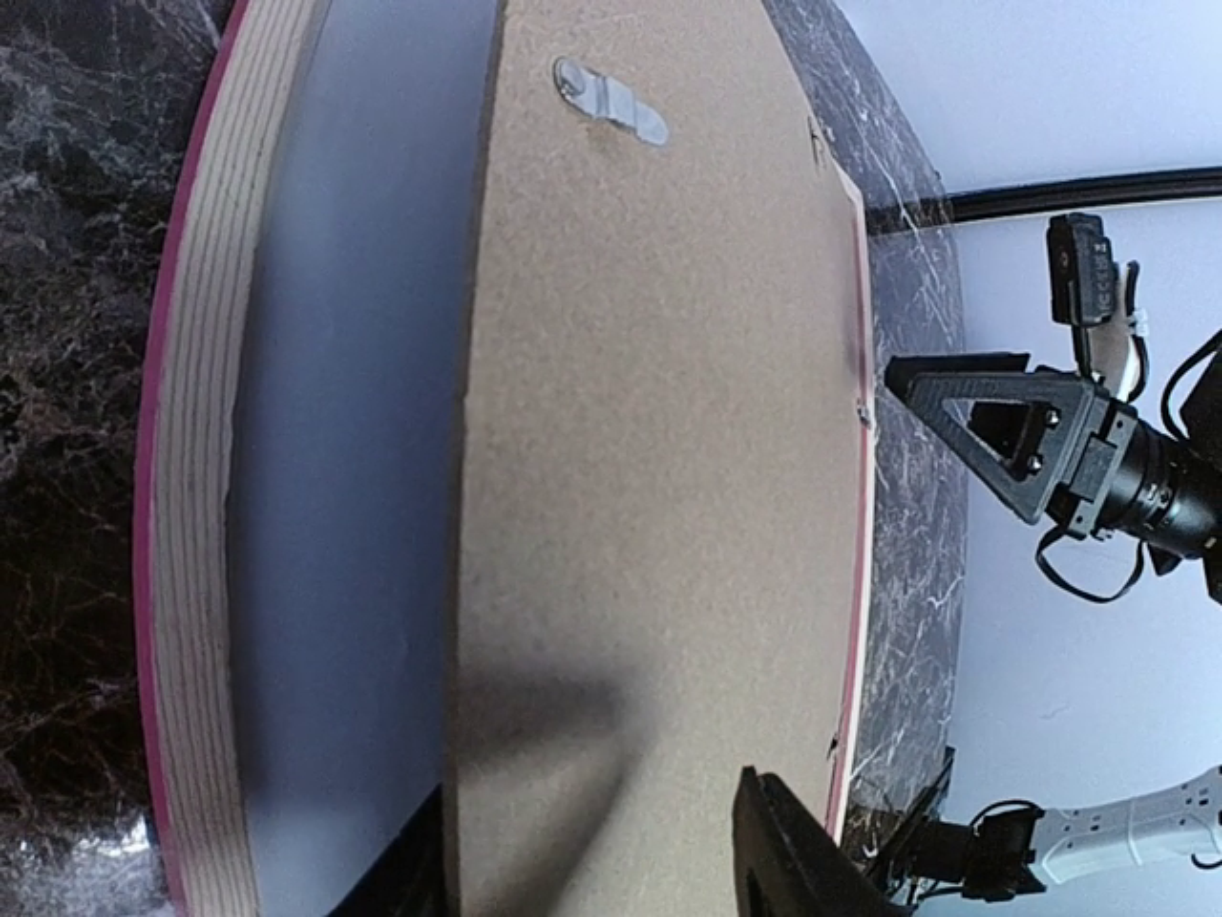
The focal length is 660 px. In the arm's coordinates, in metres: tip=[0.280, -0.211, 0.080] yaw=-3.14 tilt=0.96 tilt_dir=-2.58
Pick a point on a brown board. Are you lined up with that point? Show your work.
Brown board: at (663, 539)
Spot straight below the gripper: (596, 803)
Gap right in the image ≈ 0.023 m
Gap up in the image ≈ 0.041 m
Image right, in the arm's axes = (cos(yaw), sin(yaw)) = (cos(-3.14), sin(-3.14)) = (-1.000, -0.002)
Image up, in the arm's axes = (-sin(yaw), cos(yaw)) = (0.002, -1.000)
Move = gap right × image right + gap up × image up = 0.023 × (-1.000, -0.002) + 0.041 × (0.002, -1.000) = (-0.023, -0.041) m
New position = tip + move = (0.280, -0.211) + (-0.023, -0.041) = (0.257, -0.252) m
Length of the move = √((-0.023)² + (-0.041)²) = 0.047 m
Lined up (within 0.02 m)? 0.047 ≥ 0.02, so no
